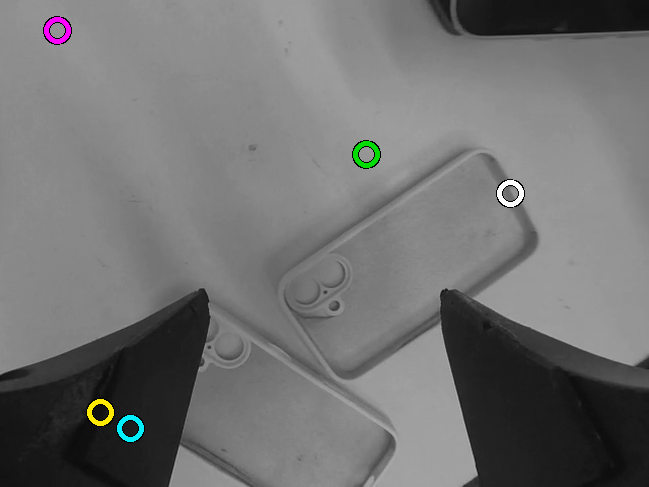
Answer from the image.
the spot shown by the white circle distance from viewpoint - 24.2 centimetres
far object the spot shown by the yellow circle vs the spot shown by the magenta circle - the spot shown by the magenta circle
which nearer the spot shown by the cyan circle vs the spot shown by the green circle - the spot shown by the cyan circle
